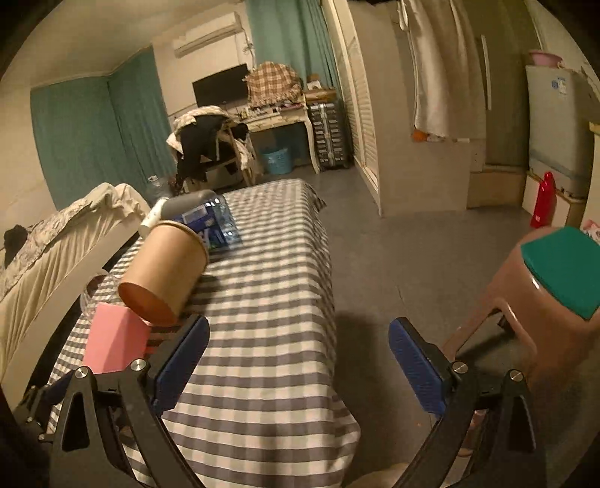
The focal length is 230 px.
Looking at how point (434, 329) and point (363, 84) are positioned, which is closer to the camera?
point (434, 329)

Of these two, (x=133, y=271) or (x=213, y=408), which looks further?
(x=133, y=271)

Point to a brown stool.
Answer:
[533,319]

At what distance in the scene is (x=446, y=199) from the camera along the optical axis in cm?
119.3

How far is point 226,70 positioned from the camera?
1.995 metres

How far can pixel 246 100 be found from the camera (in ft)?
7.286

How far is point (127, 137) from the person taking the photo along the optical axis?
8.255 ft

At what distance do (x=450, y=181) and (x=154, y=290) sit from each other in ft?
4.801

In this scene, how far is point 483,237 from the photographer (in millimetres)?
962

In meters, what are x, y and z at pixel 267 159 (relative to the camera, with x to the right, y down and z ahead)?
(-0.365, -1.025, 2.417)

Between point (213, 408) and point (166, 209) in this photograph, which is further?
point (166, 209)

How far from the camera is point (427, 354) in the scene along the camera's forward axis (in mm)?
73

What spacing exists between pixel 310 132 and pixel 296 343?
2257 mm

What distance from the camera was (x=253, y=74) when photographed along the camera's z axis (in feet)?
6.559

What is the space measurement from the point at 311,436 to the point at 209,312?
0.515ft

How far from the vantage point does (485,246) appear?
0.909m

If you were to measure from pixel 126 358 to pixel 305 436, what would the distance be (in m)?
0.169

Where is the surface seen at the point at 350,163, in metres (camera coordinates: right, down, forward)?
(0.537, -0.942, 2.303)
